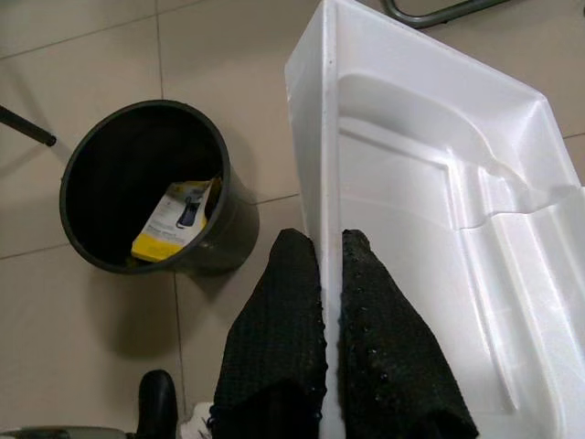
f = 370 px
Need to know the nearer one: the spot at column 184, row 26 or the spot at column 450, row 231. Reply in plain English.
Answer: The spot at column 450, row 231 is closer to the camera.
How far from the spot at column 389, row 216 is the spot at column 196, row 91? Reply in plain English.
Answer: I get 75.8 cm.
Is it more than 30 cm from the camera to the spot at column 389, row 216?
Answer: no
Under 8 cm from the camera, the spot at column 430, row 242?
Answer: no
